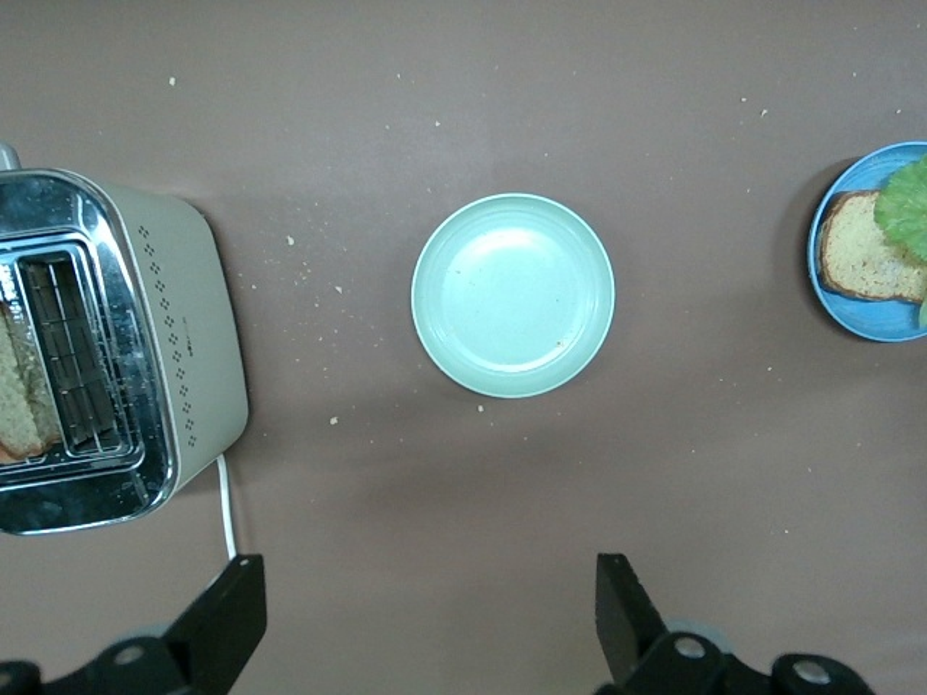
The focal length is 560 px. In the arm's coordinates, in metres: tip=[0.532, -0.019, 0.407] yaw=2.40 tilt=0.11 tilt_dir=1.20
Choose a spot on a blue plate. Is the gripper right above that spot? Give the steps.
Blue plate: pixel (513, 281)
Where the gripper would land: (441, 341)
Error right in the image: about 0.073 m
Error up in the image: about 0.058 m
Image right, in the arm's axes = (cos(yaw), sin(yaw)) = (cos(2.40), sin(2.40)) = (-0.737, 0.675)
Image up, in the arm's axes = (-sin(yaw), cos(yaw)) = (-0.675, -0.737)
Move = error right * image right + error up * image up = 0.073 * (-0.737, 0.675) + 0.058 * (-0.675, -0.737) = (-0.093, 0.007) m
New position = tip + move = (0.532, -0.019) + (-0.093, 0.007) = (0.439, -0.012) m
Distance to move = sqrt((-0.093)^2 + 0.007^2) = 0.093 m
Lined up (within 0.02 m)? 0.093 >= 0.02, so no
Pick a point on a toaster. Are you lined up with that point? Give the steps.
Toaster: pixel (118, 307)
Where the gripper would land: (441, 341)
Error right in the image: about -0.214 m
Error up in the image: about 0.058 m
Image right, in the arm's axes = (cos(yaw), sin(yaw)) = (cos(2.40), sin(2.40)) = (-0.737, 0.675)
Image up, in the arm's axes = (-sin(yaw), cos(yaw)) = (-0.675, -0.737)
Move = error right * image right + error up * image up = -0.214 * (-0.737, 0.675) + 0.058 * (-0.675, -0.737) = (0.119, -0.187) m
New position = tip + move = (0.532, -0.019) + (0.119, -0.187) = (0.651, -0.206) m
Distance to move = sqrt(0.119^2 + (-0.187)^2) = 0.222 m
Lined up (within 0.02 m)? 0.222 >= 0.02, so no
